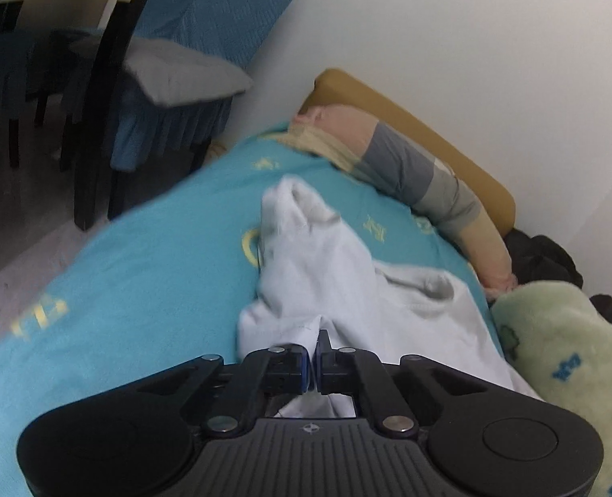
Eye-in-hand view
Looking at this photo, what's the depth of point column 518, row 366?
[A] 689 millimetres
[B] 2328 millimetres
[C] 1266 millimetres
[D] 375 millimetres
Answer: D
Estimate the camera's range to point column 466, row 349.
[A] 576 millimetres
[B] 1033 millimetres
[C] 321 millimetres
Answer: C
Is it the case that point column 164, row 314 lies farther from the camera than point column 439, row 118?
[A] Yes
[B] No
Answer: B
